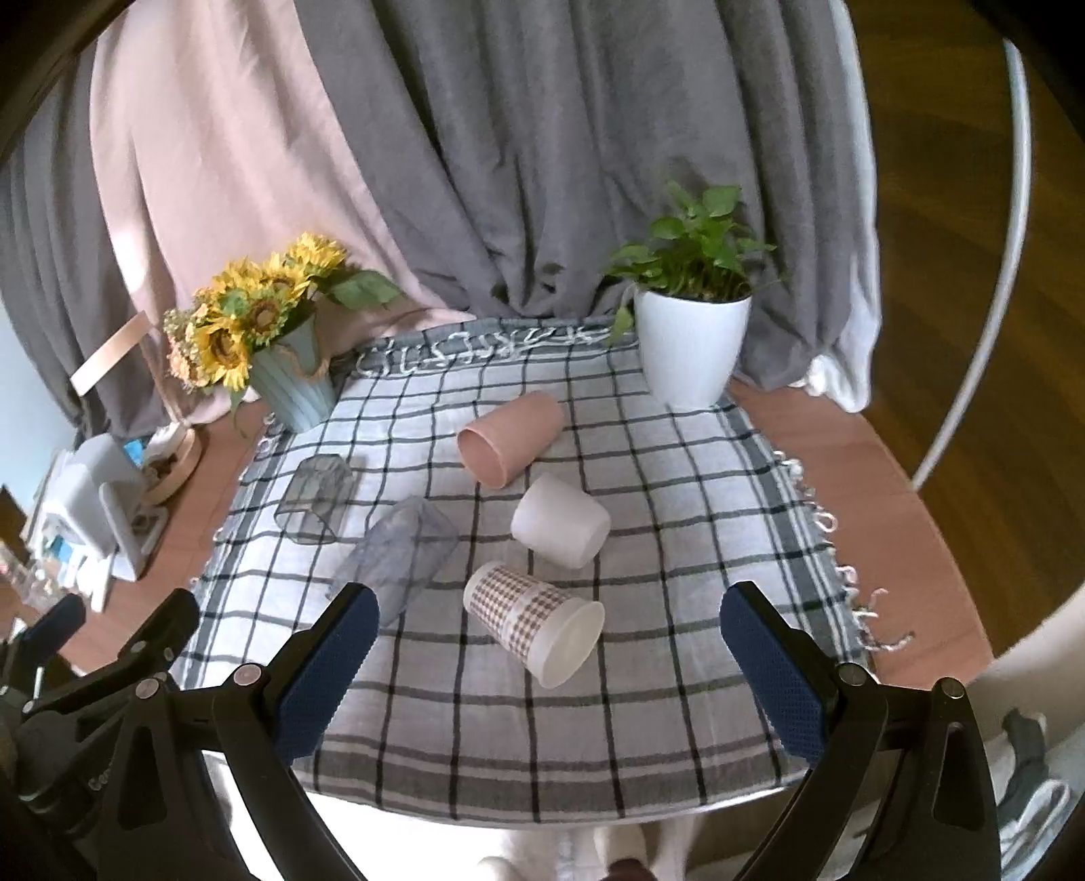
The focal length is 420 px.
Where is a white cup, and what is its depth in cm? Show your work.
Pixel: (559, 521)
Edges: (522, 499), (601, 548)
Size in the image = √((601 − 522)² + (548 − 499)²) = 93 px
Physical size ≈ 7.7 cm
Distance from the camera = focal length × physical size / size in the image = 420 × 7.7 / 93 = 34.8 cm
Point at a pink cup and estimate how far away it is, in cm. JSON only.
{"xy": [499, 444], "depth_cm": 39.6}
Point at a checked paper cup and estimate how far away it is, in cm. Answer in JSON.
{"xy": [548, 628], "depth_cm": 25.8}
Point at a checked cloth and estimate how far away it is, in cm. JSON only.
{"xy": [442, 729], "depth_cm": 26.7}
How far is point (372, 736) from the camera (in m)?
0.261
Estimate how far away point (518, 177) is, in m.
0.457
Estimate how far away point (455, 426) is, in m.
0.521
